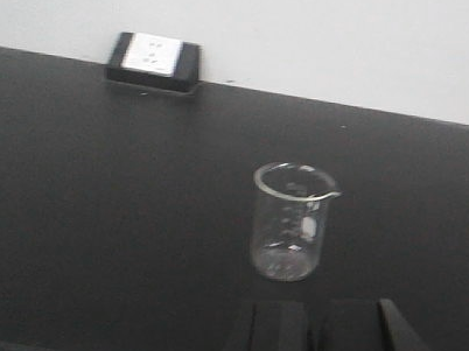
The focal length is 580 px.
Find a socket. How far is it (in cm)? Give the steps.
Location: (146, 60)
Opposite edges: (113, 54), (198, 69)
Size in the image = √((198 - 113)² + (69 - 54)²) = 86 px
Physical size ≈ 14.7 cm
Depth = focal length · physical size / size in the image = 580 · 14.7 / 86 = 99.1 cm
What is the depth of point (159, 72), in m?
1.010
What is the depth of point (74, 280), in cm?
51.7
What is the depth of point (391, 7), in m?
1.017
